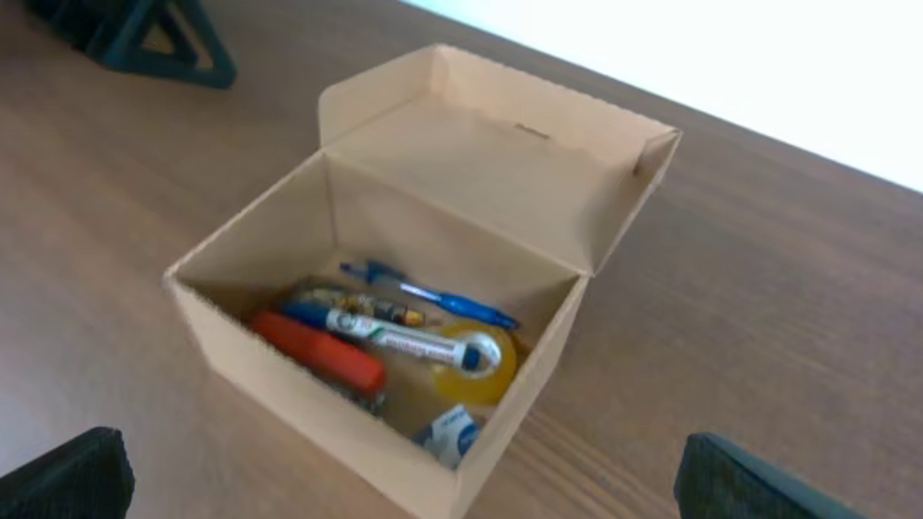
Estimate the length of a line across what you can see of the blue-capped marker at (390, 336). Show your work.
True size ≈ 13.6 cm
Edges: (282, 307), (481, 360)
Size in pixels = √((481 - 282)² + (360 - 307)²) = 206 px
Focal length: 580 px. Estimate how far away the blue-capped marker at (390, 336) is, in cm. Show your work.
Distance = focal length × true size / size in pixels = 580 × 13.6 / 206 = 38.3 cm
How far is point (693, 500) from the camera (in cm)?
9.0
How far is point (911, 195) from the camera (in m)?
0.489
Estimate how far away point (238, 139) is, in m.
0.548
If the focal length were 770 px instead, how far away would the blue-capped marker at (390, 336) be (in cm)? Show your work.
Distance = focal length × true size / size in pixels = 770 × 13.6 / 206 = 50.8 cm
